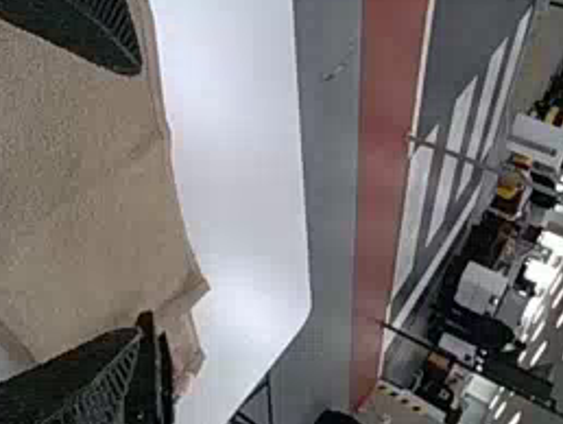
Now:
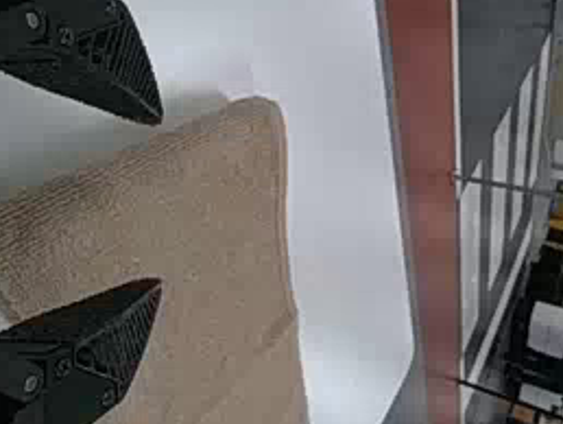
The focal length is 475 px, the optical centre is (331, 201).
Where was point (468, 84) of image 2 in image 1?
[437, 48]
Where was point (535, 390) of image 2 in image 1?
[454, 339]
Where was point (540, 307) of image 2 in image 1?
[471, 266]
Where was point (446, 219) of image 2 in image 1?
[394, 176]
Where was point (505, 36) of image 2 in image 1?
[484, 4]
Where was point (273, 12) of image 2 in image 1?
[194, 55]
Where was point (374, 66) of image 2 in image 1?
[290, 86]
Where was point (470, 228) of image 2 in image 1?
[417, 187]
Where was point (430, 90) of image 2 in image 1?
[398, 51]
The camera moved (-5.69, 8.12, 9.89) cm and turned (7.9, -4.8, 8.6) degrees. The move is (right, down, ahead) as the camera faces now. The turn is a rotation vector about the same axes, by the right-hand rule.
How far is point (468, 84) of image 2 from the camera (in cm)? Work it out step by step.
In image 1: (437, 48)
Lens distortion: small
Without the rotation = (437, 48) rotated by (-7.9, 4.8, -8.6) degrees = (456, 98)
Parallax in y = 98 − 84 = 14 px
Pixels from centre = 98 − 201 = -103 px
Depth = (focal length × move down − pixels from centre × move ahead) ÷ parallax = (475 × 8.12 − (-103) × 9.89) ÷ 14 = (3857 − (-1018.67)) ÷ 14 = 4875.67 ÷ 14 = 348.3 cm
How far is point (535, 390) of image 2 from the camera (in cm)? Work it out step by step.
In image 1: (454, 339)
Lens distortion: small
Without the rotation = (454, 339) rotated by (-7.9, 4.8, -8.6) degrees = (531, 393)
Parallax in x = 531 − 535 = -4 px, too small to triangulate
Estimated depth ≈ 797.2 cm
